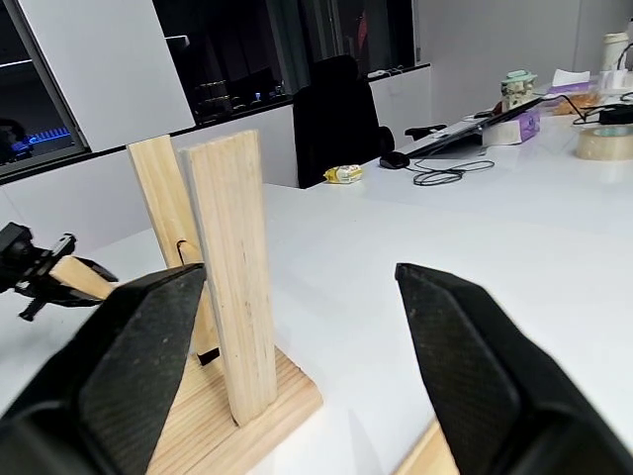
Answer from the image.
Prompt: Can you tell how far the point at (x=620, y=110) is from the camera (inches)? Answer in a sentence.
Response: The point at (x=620, y=110) lies at roughly 29.8 in from the camera.

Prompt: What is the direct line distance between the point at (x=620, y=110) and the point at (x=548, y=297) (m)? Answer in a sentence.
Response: distance from the point at (x=620, y=110) to the point at (x=548, y=297) is roughly 0.825 m

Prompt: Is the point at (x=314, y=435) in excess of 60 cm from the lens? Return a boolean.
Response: False

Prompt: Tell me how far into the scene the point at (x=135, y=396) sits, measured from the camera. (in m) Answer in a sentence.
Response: Relative to the camera, the point at (x=135, y=396) sits at a depth of 0.065 m.

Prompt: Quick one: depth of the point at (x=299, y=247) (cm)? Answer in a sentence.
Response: The distance between the lens and the point at (x=299, y=247) is 54.3 cm.

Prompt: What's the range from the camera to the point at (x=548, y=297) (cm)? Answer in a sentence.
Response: The point at (x=548, y=297) lies at roughly 31.1 cm from the camera.

